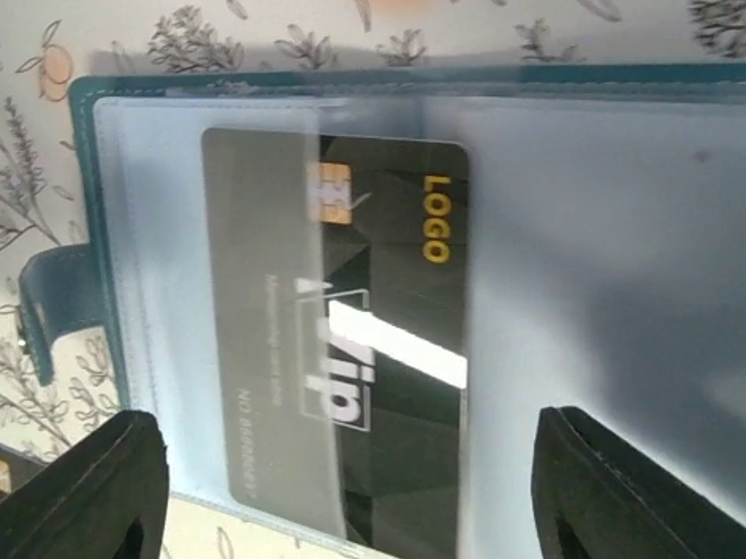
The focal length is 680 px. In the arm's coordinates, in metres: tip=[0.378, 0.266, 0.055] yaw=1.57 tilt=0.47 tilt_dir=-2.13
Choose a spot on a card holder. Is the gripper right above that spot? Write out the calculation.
Card holder: at (707, 262)
Going straight down, the gripper lands at: (438, 345)
Gap right in the picture: about 0.044 m
Gap up in the picture: about 0.020 m
Picture right, in the arm's axes = (cos(yaw), sin(yaw)) = (cos(1.57), sin(1.57)) = (0.001, 1.000)
Picture up, in the arm's axes = (-sin(yaw), cos(yaw)) = (-1.000, 0.001)
Move = gap right * picture right + gap up * picture up = 0.044 * (0.001, 1.000) + 0.020 * (-1.000, 0.001) = (-0.020, 0.044) m
New position = tip + move = (0.378, 0.266) + (-0.020, 0.044) = (0.358, 0.310) m
Distance to move = sqrt((-0.020)^2 + 0.044^2) = 0.048 m
Lined up (within 0.02 m)? 0.048 >= 0.02, so no
